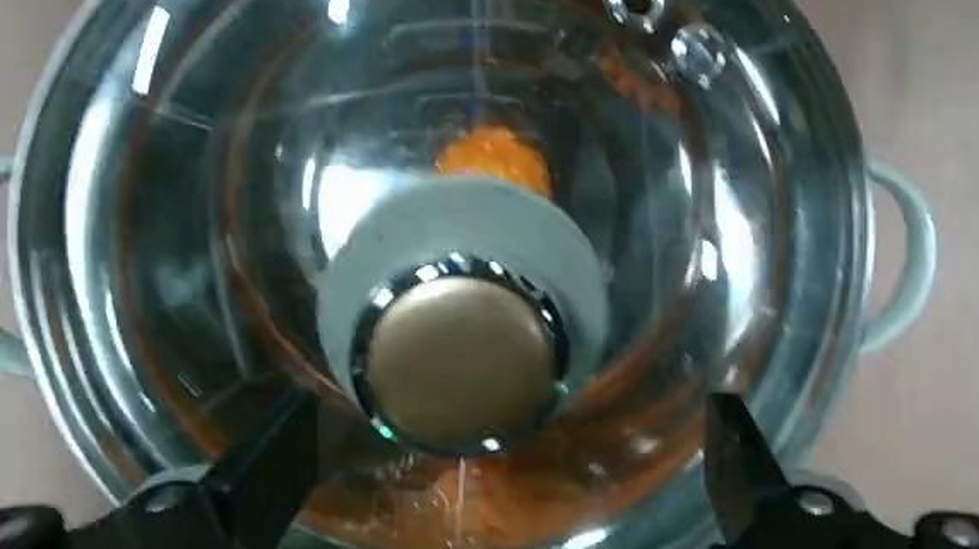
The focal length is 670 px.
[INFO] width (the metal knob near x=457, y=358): 0.038 m
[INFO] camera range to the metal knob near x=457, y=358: 0.124 m
